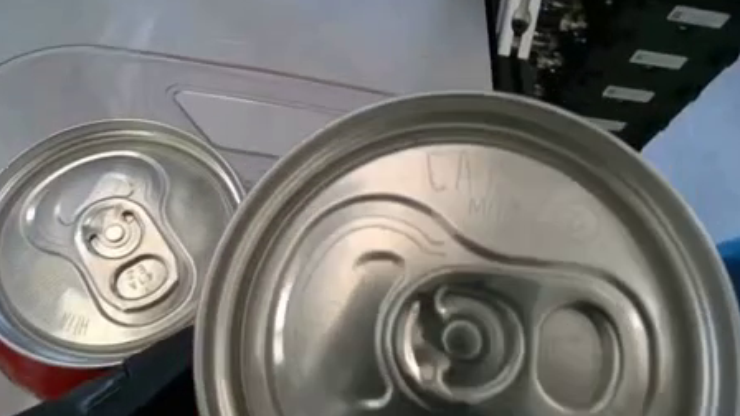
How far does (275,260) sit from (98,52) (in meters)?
0.232

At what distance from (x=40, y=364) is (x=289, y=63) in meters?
0.206

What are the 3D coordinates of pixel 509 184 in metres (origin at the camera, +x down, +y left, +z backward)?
(-0.003, -0.019, -0.074)

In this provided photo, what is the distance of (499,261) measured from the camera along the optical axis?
0.228ft

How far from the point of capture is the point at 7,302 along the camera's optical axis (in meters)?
0.083

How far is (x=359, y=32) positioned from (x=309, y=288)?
23.2 centimetres

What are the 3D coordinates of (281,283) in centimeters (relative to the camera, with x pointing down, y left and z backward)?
(1.0, 1.1, -6.9)

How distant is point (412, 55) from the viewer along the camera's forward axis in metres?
0.275

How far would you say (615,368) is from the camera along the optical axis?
0.065 meters

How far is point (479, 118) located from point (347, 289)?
0.031 m

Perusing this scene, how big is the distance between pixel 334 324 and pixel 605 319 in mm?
34

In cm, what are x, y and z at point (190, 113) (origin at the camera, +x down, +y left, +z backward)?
(-4.3, 8.2, -24.3)

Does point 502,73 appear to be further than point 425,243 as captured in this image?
Yes

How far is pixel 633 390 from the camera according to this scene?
64 millimetres

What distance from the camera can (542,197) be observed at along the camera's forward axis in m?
0.073

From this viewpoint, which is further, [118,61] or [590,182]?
[118,61]

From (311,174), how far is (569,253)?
0.117 ft

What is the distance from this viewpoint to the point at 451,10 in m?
0.293

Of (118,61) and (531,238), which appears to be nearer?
(531,238)

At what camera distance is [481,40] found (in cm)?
28.6

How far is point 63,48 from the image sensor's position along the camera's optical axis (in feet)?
0.824
